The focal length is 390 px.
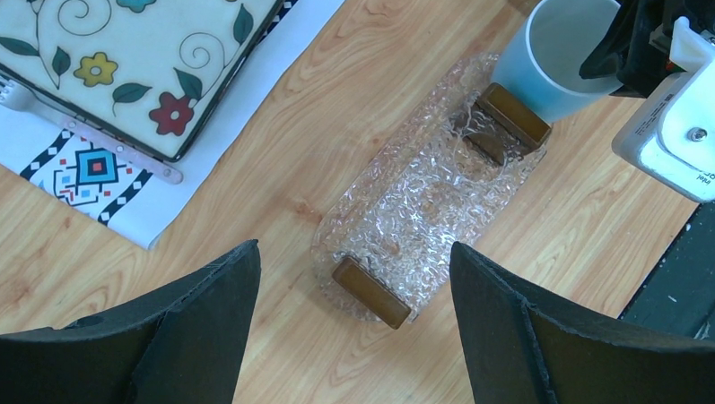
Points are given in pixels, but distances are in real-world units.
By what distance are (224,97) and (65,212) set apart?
0.172 meters

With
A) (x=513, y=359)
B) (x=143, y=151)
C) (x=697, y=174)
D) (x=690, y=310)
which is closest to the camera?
(x=513, y=359)

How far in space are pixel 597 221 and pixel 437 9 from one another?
25.9 centimetres

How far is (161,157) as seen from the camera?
327 millimetres

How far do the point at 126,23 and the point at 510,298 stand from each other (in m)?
0.400

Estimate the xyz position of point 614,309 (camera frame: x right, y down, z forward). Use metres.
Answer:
(0.241, 0.101, 0.359)

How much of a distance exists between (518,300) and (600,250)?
33.7cm

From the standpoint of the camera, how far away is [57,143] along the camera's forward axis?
1.120 feet

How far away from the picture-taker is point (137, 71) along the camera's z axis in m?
0.344

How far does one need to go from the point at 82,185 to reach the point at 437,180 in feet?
0.999

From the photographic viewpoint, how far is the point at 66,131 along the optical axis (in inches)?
13.51

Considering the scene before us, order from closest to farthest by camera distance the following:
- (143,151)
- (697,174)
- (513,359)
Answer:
1. (513,359)
2. (697,174)
3. (143,151)

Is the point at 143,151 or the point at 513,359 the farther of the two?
the point at 143,151

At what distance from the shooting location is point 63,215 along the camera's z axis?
0.338 metres

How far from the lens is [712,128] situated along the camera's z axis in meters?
0.152

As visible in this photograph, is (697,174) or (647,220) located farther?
(647,220)

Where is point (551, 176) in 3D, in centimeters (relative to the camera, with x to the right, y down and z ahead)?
(18.6, -2.5, 37.1)

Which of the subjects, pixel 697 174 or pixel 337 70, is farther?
pixel 337 70

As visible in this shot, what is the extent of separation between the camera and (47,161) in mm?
338

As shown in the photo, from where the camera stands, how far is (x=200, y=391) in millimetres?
92

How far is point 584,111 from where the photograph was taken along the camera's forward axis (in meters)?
0.381

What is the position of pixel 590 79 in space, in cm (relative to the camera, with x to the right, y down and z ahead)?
(16.9, -8.9, 28.0)

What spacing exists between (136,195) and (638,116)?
36.7cm
